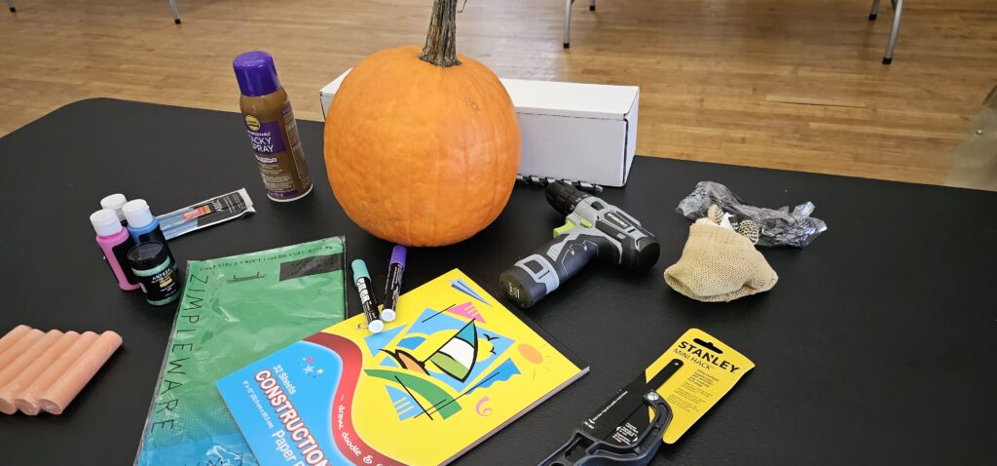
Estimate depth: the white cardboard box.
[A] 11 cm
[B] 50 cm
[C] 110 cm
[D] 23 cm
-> [C]
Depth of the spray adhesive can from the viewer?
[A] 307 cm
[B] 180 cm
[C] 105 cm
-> [C]
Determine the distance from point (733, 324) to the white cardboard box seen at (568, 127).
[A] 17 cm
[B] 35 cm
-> [B]
